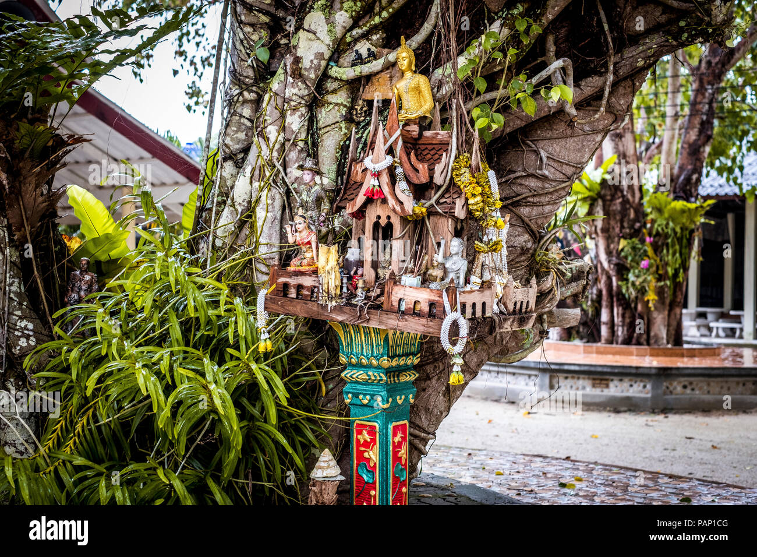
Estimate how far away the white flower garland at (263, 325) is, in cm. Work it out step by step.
Edge pixels: (260, 289), (266, 352)
Real size ~ 26.9 cm
Size in pixels = sqrt((266 - 260)**2 + (352 - 289)**2) = 63 px
Focal length ~ 680 px
Distance = focal length * real size / size in pixels = 680 * 26.9 / 63 = 290.3 cm
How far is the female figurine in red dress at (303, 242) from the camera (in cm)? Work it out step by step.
Edge pixels: (300, 213), (303, 271)
Real size ~ 25.8 cm
Size in pixels = sqrt((303 - 300)**2 + (271 - 213)**2) = 58 px
Distance = focal length * real size / size in pixels = 680 * 25.8 / 58 = 302.5 cm
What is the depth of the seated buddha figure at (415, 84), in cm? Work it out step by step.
Edge pixels: (402, 36), (417, 118)
Real size ~ 36.2 cm
Size in pixels = sqrt((417 - 402)**2 + (118 - 36)**2) = 83 px
Distance = focal length * real size / size in pixels = 680 * 36.2 / 83 = 296.6 cm
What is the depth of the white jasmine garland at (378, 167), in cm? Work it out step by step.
Edge pixels: (363, 162), (392, 162)
Real size ~ 12.0 cm
Size in pixels = 392 - 363 = 29 px
Distance = focal length * real size / size in pixels = 680 * 12.0 / 29 = 281.4 cm
